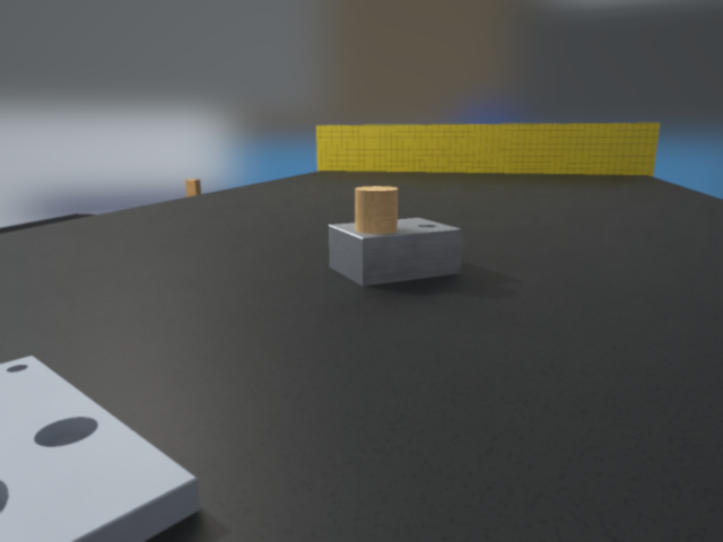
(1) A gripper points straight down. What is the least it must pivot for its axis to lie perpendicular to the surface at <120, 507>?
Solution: 0°.
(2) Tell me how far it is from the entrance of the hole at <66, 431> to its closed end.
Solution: 0.6 cm.
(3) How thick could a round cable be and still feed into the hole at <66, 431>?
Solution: 1.8 cm.
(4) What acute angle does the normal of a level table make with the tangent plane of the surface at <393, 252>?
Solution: 0°.
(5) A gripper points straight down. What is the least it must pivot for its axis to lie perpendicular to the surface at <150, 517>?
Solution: 90°.
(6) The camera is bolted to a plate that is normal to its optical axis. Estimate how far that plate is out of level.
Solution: 76°.
